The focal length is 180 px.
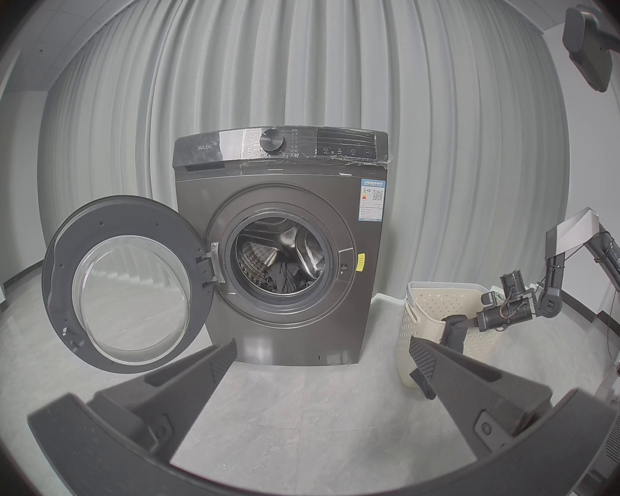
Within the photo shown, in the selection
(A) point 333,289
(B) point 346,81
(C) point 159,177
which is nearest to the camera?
(A) point 333,289

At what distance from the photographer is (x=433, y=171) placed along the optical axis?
2.883ft

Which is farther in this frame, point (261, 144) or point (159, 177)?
point (159, 177)

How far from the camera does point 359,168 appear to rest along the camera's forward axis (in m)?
0.437

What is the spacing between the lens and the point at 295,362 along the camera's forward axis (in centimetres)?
67.1

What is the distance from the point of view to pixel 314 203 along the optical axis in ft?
1.566

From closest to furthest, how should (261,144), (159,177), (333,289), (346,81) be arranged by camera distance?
(261,144), (333,289), (346,81), (159,177)

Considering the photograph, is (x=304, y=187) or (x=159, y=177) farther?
(x=159, y=177)

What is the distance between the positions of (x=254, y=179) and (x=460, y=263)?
131.2 cm

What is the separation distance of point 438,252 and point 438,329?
728 mm

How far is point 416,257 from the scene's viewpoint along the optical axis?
1054 millimetres

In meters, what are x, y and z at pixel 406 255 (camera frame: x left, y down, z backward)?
(-0.587, 0.045, -1.034)

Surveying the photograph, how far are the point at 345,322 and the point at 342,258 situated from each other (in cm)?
23.8

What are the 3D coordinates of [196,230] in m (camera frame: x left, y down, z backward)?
(0.338, -0.053, -0.498)

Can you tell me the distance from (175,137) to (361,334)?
1.412 m

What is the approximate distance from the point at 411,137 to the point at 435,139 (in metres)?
0.150

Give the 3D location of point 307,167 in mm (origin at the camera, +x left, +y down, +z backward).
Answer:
(8, -199, -438)

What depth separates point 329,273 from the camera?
54.3 cm

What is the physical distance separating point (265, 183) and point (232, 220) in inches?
5.58

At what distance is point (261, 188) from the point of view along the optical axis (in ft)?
1.522

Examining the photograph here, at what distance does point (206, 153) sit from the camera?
0.421m

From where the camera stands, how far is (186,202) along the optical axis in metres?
0.471
